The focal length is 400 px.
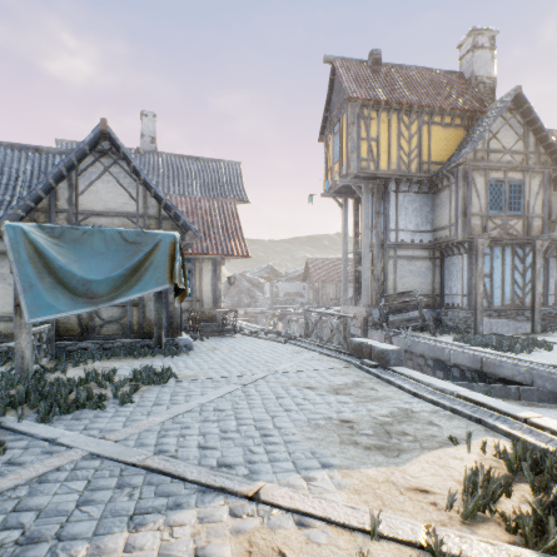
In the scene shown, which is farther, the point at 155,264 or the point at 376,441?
the point at 155,264

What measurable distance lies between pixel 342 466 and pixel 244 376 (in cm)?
471

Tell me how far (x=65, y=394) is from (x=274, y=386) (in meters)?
3.53

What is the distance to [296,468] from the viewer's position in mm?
4006

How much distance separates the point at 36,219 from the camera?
11.4 meters

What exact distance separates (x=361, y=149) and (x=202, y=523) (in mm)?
16906

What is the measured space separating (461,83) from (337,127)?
22.5 feet

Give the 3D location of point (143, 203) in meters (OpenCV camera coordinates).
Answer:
(-4.03, -2.22, 12.36)

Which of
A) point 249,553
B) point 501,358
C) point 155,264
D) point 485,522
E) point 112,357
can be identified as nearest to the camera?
point 249,553

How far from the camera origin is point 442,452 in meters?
4.36

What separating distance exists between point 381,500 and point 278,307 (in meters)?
43.0

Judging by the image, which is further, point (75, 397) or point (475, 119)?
point (475, 119)

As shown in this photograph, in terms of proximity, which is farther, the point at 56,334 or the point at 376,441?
the point at 56,334

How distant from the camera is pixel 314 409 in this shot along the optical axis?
19.8ft

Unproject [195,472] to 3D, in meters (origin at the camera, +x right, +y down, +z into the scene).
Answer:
(-0.81, 1.92, 3.87)

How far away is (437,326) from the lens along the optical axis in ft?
57.9

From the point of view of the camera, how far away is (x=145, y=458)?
4218 millimetres

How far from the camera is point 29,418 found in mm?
5773

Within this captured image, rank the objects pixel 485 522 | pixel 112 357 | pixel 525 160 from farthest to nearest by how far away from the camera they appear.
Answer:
pixel 525 160, pixel 112 357, pixel 485 522

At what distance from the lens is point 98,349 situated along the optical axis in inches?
425

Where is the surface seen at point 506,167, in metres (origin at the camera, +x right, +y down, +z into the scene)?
(9.54, -4.61, 16.65)

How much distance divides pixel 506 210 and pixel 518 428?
46.5 ft

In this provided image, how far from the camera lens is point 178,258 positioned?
8.69m
